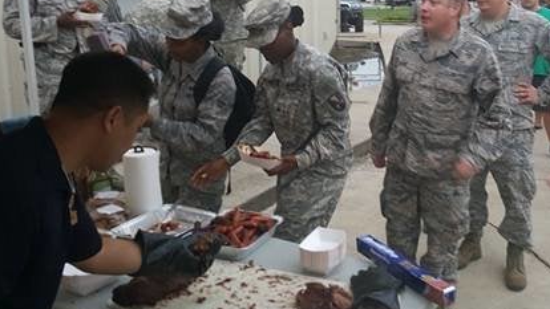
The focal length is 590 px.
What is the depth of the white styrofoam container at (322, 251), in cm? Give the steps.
Edge pixels: (323, 227), (323, 276)
True span: about 17.3 cm
Apparent span = 276 - 227 = 49 px
Distance = focal length * true span / apparent span = 590 * 17.3 / 49 = 208.3 cm
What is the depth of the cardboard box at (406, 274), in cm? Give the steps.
Edge pixels: (355, 241), (454, 300)
True span: about 38.2 cm
Apparent span = sqrt((454 - 355)^2 + (300 - 241)^2) = 115 px
Distance = focal length * true span / apparent span = 590 * 38.2 / 115 = 196.0 cm
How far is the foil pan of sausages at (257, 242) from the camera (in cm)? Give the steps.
Edge pixels: (219, 258), (282, 219)
True span: about 26.9 cm
Apparent span = sqrt((282 - 219)^2 + (258 - 219)^2) = 74 px
Distance = focal length * true span / apparent span = 590 * 26.9 / 74 = 214.5 cm
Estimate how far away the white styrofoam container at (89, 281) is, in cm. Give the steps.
Edge pixels: (64, 266), (118, 280)
True span: about 18.3 cm
Apparent span = sqrt((118 - 64)^2 + (280 - 266)^2) = 56 px
Distance = focal length * true span / apparent span = 590 * 18.3 / 56 = 192.8 cm
